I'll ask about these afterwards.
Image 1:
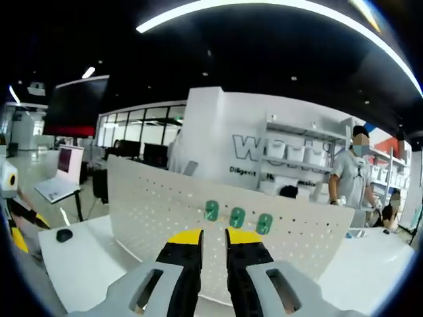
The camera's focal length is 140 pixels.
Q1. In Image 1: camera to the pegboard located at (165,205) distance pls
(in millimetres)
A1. 303

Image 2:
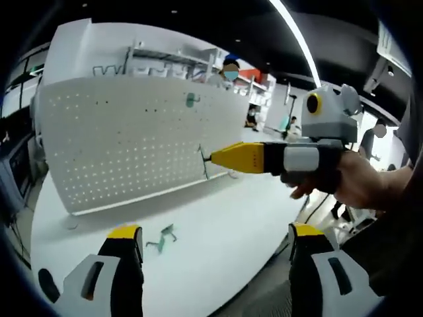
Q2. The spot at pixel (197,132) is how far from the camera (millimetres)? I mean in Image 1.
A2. 2740

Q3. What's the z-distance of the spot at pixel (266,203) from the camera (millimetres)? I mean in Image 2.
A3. 506

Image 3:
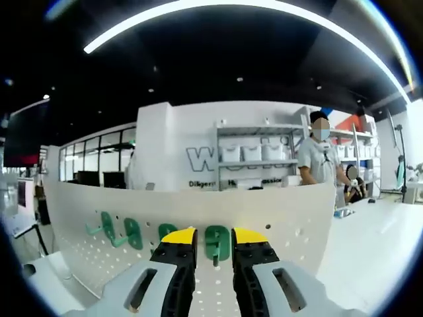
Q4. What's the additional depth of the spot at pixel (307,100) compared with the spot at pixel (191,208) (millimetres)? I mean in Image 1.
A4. 1881

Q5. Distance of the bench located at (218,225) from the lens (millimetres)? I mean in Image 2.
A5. 380

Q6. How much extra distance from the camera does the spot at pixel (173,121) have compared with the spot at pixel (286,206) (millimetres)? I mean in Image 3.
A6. 2615

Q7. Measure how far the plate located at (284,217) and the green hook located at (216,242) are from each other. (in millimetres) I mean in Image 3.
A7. 75

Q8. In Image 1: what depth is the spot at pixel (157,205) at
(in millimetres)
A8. 312

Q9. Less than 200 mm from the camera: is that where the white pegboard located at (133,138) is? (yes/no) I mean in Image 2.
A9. No

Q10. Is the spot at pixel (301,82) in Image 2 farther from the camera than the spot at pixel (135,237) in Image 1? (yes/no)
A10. Yes

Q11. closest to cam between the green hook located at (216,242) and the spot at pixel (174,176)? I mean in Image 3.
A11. green hook located at (216,242)

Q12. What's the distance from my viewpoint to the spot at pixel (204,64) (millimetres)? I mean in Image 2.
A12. 2288

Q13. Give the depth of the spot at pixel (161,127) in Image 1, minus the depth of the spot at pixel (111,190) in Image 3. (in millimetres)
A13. 3783

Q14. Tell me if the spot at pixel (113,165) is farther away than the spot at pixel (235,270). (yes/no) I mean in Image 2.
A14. Yes

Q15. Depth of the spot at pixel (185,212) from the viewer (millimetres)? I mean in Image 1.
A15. 285

